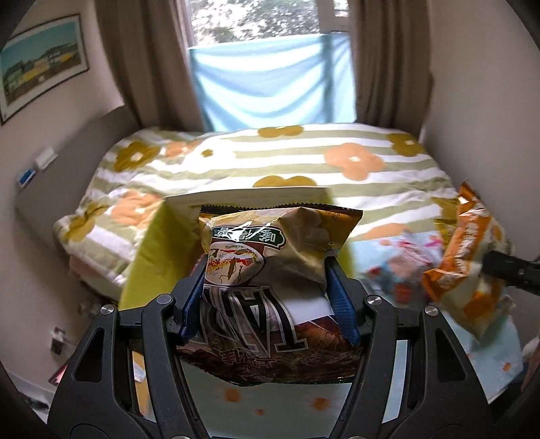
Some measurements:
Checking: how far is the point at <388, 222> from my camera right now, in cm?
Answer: Approximately 59.5 centimeters.
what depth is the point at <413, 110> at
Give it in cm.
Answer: Approximately 100.0 centimeters.
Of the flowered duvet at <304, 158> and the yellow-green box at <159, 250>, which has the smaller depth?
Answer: The yellow-green box.
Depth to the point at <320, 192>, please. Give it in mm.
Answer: Approximately 325 millimeters.
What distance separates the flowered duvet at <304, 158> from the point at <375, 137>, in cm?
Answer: Approximately 45.9 centimeters.
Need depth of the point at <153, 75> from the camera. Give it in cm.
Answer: Approximately 105.6 centimeters.
